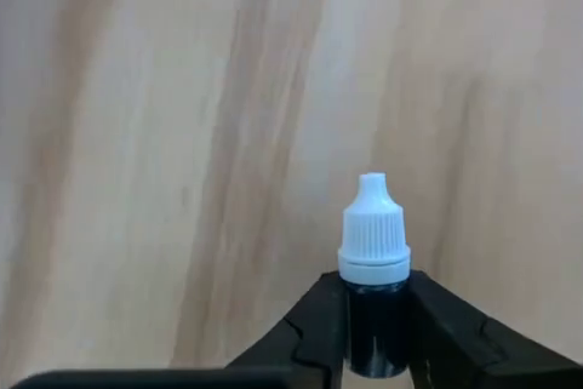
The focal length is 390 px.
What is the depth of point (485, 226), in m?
0.117
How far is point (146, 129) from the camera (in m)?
0.107
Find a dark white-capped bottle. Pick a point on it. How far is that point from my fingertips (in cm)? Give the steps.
Where the fingertips would meet: pixel (368, 281), depth ≈ 11.0 cm
Dark white-capped bottle: pixel (375, 257), depth ≈ 9.0 cm
Ahead = object depth − fingertip depth = 9.0 − 11.0 = -2.0 cm
Right of the fingertips ≈ 0.0 cm
Down from the fingertips ≈ -0.9 cm
Total distance = √(ahead² + right² + down²) = √((-2.0)² + 0.0² + (-0.9)²) = 2.2 cm
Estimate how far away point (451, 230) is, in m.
0.116
